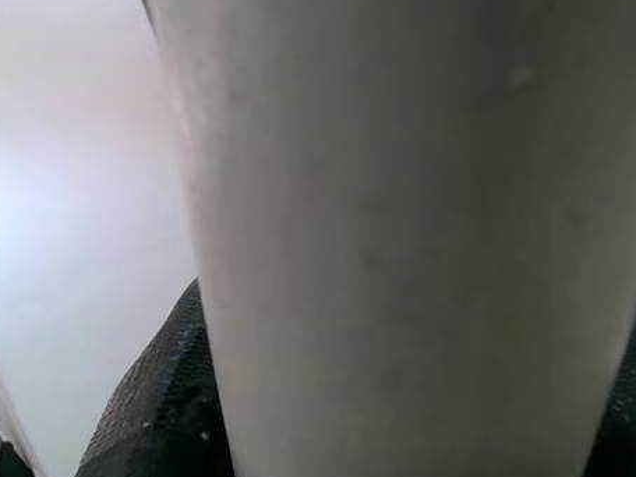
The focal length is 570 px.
1. i need the depth for the point at [417, 134]
(in mm)
~48 mm
2. i need the depth for the point at [530, 39]
(in mm)
~44 mm
3. i need the depth for the point at [472, 10]
(in mm)
~43 mm
4. i need the depth for the point at [359, 3]
(in mm)
~44 mm
